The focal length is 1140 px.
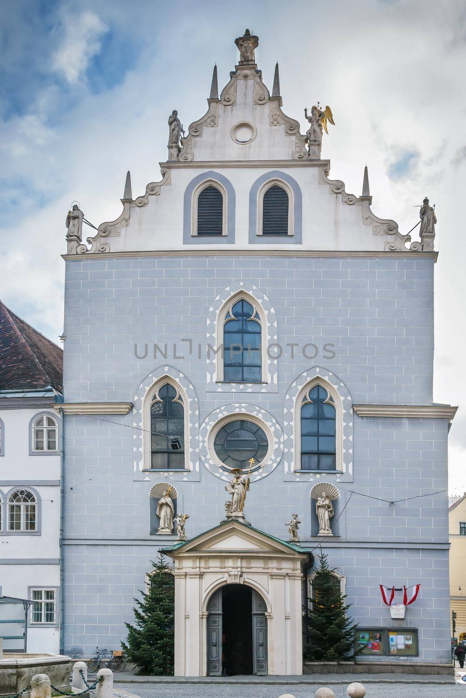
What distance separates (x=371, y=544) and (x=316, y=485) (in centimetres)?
224

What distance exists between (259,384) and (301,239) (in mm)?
4519

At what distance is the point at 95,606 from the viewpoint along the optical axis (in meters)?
32.2

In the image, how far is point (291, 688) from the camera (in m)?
27.0

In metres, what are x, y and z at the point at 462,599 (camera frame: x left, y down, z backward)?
(-12.48, 13.66, -62.16)

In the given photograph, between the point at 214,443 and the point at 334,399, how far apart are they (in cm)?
369

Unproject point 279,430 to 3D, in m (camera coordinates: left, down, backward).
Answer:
(-1.33, 2.36, -32.84)

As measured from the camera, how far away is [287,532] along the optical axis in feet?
106

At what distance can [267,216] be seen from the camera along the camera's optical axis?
112 ft

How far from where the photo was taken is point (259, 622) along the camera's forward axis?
29453 mm

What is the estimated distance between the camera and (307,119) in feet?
114

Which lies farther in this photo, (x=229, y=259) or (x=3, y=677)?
(x=229, y=259)

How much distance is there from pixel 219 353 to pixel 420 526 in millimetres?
7600

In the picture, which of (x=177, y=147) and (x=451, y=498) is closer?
(x=177, y=147)

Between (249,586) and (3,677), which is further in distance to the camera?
(249,586)

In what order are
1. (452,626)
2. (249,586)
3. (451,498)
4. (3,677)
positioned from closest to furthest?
(3,677) → (249,586) → (452,626) → (451,498)

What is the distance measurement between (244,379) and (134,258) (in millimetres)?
4885

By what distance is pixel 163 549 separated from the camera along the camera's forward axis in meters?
31.8

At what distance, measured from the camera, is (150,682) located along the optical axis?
28.2 m

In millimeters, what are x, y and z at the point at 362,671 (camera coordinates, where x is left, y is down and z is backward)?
(-3521, 8785, -31094)

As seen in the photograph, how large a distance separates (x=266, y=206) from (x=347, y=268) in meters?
3.09

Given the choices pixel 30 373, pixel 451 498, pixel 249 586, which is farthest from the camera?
pixel 451 498

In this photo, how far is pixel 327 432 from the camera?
32938mm
